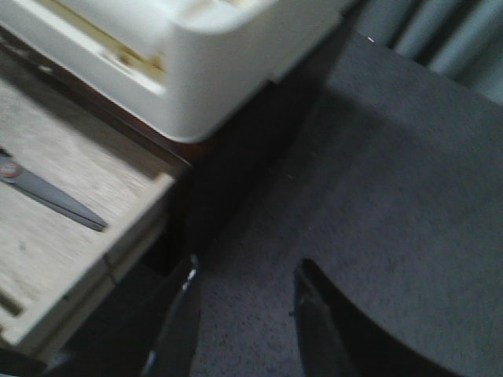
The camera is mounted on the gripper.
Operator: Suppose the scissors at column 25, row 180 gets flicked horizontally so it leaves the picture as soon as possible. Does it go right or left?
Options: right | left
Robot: left
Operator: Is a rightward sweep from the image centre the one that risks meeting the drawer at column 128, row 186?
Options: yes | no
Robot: no
